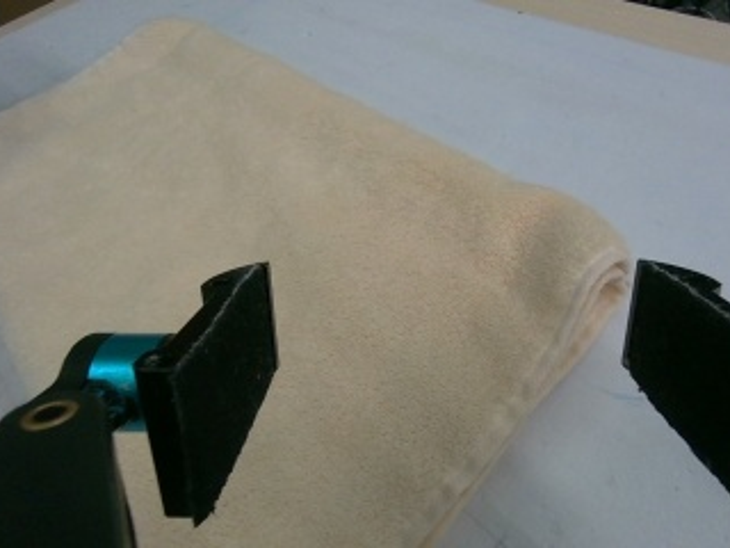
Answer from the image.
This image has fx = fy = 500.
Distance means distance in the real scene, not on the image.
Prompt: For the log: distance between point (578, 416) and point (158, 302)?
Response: 0.165 metres

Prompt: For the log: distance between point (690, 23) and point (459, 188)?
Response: 0.237 metres

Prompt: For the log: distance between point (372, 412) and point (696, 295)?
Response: 0.099 metres

